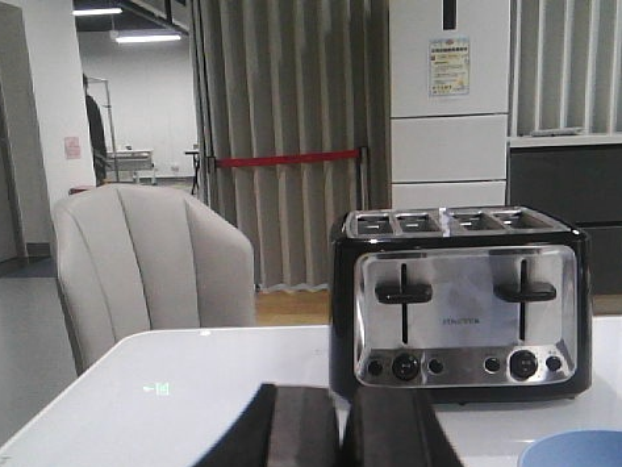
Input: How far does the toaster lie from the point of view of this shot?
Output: That's 62.9 centimetres.
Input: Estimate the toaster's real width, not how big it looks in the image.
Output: Looks like 25.3 centimetres.
